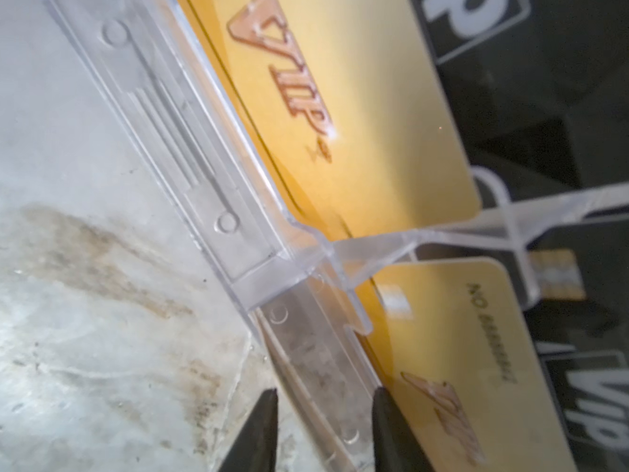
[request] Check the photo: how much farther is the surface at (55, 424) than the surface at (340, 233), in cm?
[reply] 3.2 centimetres
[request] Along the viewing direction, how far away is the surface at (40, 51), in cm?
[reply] 9.2 centimetres
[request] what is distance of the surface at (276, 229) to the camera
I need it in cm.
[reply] 11.6 centimetres
